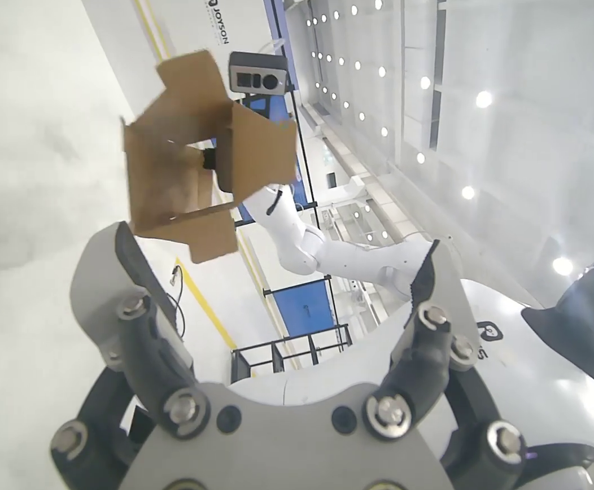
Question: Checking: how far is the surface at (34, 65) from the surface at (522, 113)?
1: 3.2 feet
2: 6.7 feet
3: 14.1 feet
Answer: 3: 14.1 feet

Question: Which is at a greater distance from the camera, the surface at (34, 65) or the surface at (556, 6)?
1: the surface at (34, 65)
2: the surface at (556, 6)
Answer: 2: the surface at (556, 6)

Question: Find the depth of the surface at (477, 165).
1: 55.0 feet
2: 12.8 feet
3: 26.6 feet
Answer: 2: 12.8 feet

